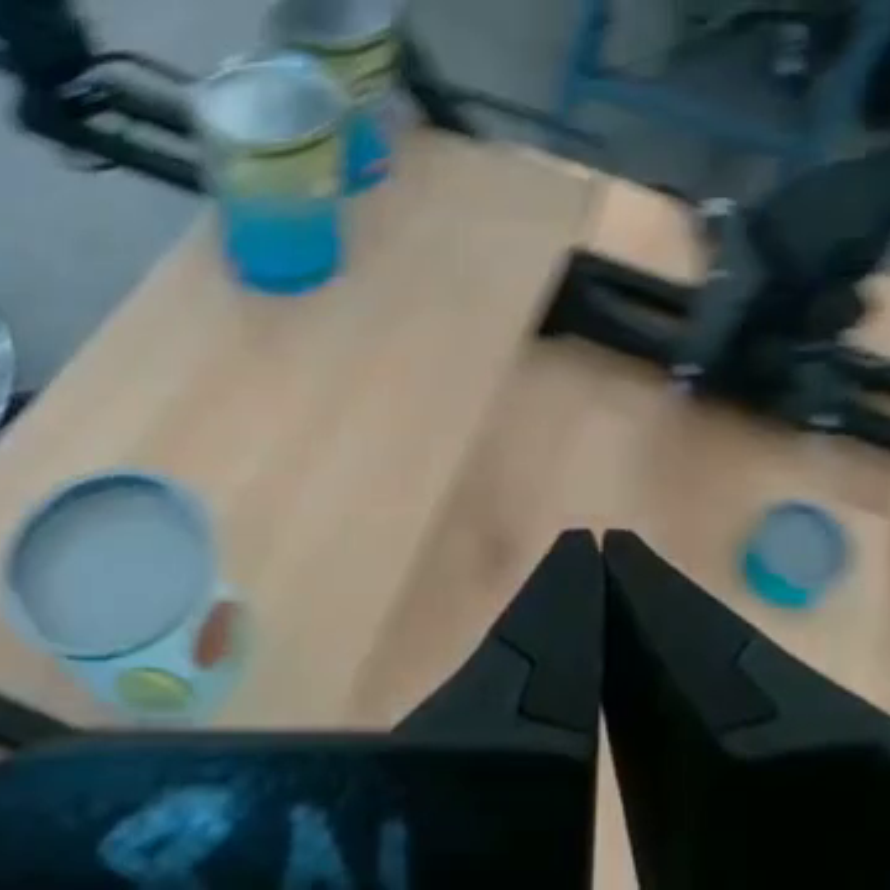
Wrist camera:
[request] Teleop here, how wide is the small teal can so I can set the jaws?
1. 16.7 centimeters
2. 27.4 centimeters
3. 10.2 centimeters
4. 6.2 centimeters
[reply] 4.
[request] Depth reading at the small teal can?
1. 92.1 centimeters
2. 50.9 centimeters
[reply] 2.
